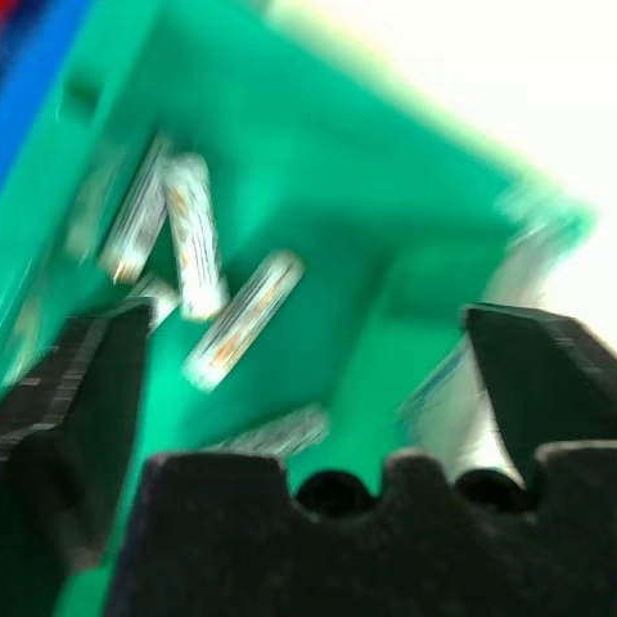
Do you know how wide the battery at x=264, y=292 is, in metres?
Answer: 0.017 m
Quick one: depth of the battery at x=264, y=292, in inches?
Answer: 8.0 in
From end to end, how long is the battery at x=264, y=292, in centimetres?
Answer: 6.6 cm
